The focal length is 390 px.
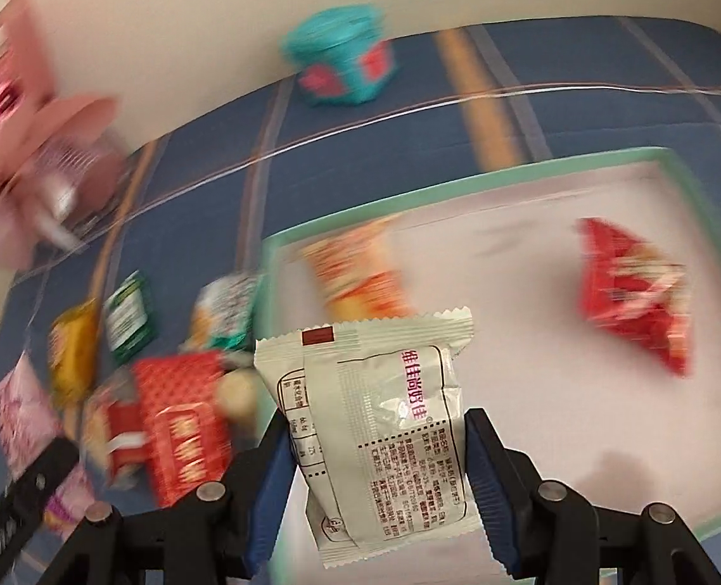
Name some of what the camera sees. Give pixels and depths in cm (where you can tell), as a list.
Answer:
- small box [343,57]: 30.1 cm
- bed [569,72]: 28.3 cm
- bouquet [11,149]
- bench [505,92]: 29.0 cm

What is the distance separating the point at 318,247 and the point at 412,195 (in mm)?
68

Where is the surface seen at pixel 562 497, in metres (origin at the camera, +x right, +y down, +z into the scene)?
(0.043, 0.043, 0.067)

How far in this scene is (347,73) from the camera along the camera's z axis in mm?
317

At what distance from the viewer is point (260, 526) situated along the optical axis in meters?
0.071

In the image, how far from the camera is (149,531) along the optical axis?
0.212 feet

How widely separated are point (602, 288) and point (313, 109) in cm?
32.5

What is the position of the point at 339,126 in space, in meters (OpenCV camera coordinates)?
(-0.021, -0.154, 0.339)

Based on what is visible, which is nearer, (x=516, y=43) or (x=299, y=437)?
(x=299, y=437)

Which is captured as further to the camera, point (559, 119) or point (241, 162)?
point (241, 162)

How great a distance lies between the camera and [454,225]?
0.818 ft

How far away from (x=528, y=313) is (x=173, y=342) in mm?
266

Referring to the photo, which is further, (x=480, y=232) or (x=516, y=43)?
(x=516, y=43)

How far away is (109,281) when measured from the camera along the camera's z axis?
370mm

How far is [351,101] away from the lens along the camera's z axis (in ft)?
1.150

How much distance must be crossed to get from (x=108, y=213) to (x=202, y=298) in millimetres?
315

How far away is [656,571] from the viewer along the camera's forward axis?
4.1 cm

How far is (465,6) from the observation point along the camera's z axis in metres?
0.349
